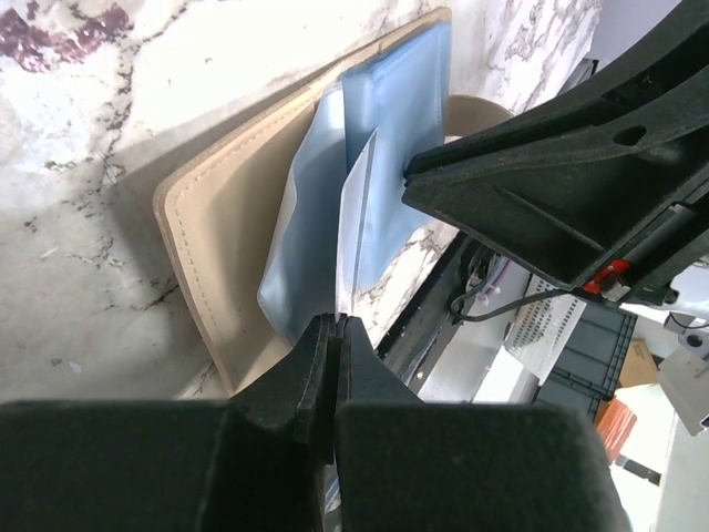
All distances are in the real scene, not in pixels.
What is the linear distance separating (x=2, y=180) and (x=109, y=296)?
33mm

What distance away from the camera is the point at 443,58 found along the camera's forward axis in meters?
0.179

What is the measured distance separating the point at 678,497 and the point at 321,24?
2.995 m

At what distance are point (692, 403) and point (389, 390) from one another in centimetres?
85.4

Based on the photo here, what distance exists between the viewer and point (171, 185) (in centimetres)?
9.5

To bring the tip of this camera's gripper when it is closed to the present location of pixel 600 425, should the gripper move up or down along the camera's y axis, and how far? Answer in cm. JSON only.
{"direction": "down", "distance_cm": 76.7}

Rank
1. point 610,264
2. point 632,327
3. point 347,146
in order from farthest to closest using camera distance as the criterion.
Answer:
point 632,327
point 610,264
point 347,146

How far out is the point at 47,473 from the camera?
3.0 cm

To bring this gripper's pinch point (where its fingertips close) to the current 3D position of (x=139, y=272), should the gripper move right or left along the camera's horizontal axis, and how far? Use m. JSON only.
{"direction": "left", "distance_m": 0.046}

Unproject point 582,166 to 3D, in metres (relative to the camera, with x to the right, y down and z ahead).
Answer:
(0.080, -0.037, 0.154)

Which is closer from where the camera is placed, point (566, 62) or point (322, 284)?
point (322, 284)

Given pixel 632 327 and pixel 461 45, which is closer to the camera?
pixel 461 45

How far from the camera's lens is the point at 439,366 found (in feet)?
1.479

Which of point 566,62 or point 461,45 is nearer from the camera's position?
point 461,45

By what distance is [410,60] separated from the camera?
15.4 cm

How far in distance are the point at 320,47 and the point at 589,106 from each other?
105mm

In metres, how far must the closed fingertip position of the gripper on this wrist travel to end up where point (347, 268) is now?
0.023

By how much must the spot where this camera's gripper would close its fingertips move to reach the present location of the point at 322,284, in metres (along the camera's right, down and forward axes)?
(-0.006, -0.014, 0.005)

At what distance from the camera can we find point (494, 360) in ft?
3.137

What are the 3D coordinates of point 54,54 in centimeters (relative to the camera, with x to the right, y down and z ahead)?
(-5.2, -3.7, 7.3)

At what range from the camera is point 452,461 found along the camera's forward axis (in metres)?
0.031

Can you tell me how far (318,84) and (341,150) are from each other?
0.023 m

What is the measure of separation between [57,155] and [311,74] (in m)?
0.075

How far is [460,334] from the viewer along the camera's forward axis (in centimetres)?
48.3

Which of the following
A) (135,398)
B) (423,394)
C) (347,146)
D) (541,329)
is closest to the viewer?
(135,398)

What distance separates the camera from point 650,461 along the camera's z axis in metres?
2.321

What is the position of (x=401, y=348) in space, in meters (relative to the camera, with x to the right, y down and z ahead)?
(0.032, 0.057, 0.320)
